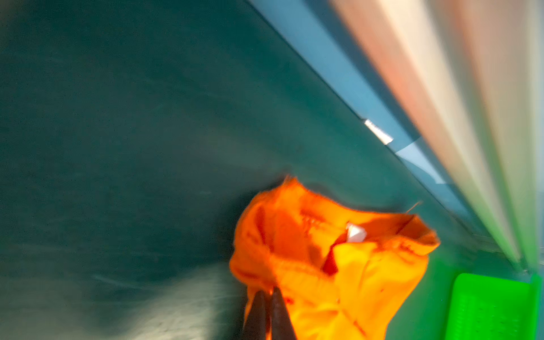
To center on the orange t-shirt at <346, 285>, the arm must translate right.
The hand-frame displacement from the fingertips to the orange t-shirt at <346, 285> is 6.5 cm to the right, 6.2 cm down and 4.1 cm forward.
